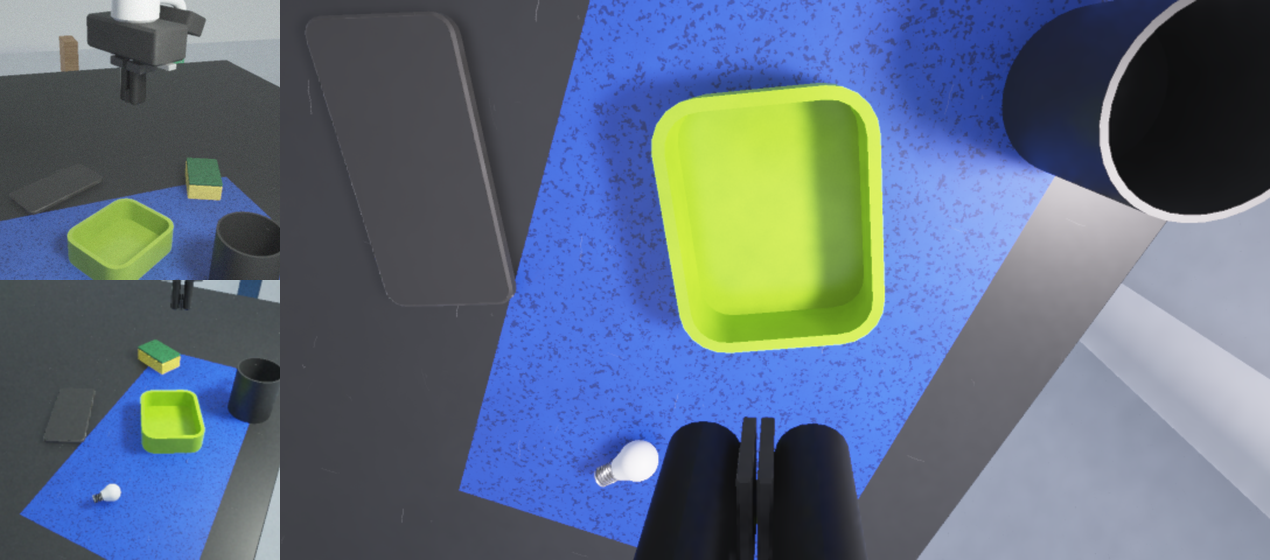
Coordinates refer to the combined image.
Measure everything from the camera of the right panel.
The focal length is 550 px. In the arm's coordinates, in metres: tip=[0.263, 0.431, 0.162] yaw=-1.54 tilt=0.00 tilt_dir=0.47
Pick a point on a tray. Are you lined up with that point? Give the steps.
Tray: pixel (772, 216)
Where the gripper would land: (775, 188)
Error right in the image ~ -0.001 m
Error up in the image ~ -0.016 m
Image right, in the arm's axes = (cos(yaw), sin(yaw)) = (cos(-1.54), sin(-1.54)) = (0.031, -1.000)
Image up, in the arm's axes = (-sin(yaw), cos(yaw)) = (1.000, 0.031)
Move = error right * image right + error up * image up = -0.001 * (0.031, -1.000) + (-0.016) * (1.000, 0.031) = (-0.016, 0.001) m
Goal = tip + move = (0.263, 0.431) + (-0.016, 0.001) = (0.247, 0.432) m
Distance to move = sqrt((-0.016)**2 + 0.001**2) = 0.016 m
Lined up (within 0.02 m)? 0.016 < 0.02, so yes
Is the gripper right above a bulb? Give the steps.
Bulb: pixel (630, 465)
Where the gripper would land: (775, 188)
Error right in the image ~ -0.091 m
Error up in the image ~ -0.174 m
Image right, in the arm's axes = (cos(yaw), sin(yaw)) = (cos(-1.54), sin(-1.54)) = (0.031, -1.000)
Image up, in the arm's axes = (-sin(yaw), cos(yaw)) = (1.000, 0.031)
Move = error right * image right + error up * image up = -0.091 * (0.031, -1.000) + (-0.174) * (1.000, 0.031) = (-0.177, 0.086) m
Goal = tip + move = (0.263, 0.431) + (-0.177, 0.086) = (0.086, 0.517) m
Distance to move = sqrt((-0.177)**2 + 0.086**2) = 0.197 m
Lined up (within 0.02 m)? 0.197 >= 0.02, so no
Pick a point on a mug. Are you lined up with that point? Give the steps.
Mug: pixel (1160, 104)
Where the gripper would land: (775, 188)
Error right in the image ~ 0.200 m
Error up in the image ~ 0.047 m
Image right, in the arm's axes = (cos(yaw), sin(yaw)) = (cos(-1.54), sin(-1.54)) = (0.031, -1.000)
Image up, in the arm's axes = (-sin(yaw), cos(yaw)) = (1.000, 0.031)
Move = error right * image right + error up * image up = 0.200 * (0.031, -1.000) + 0.047 * (1.000, 0.031) = (0.053, -0.199) m
Goal = tip + move = (0.263, 0.431) + (0.053, -0.199) = (0.316, 0.232) m
Distance to move = sqrt(0.053**2 + (-0.199)**2) = 0.206 m
Lined up (within 0.02 m)? 0.206 >= 0.02, so no
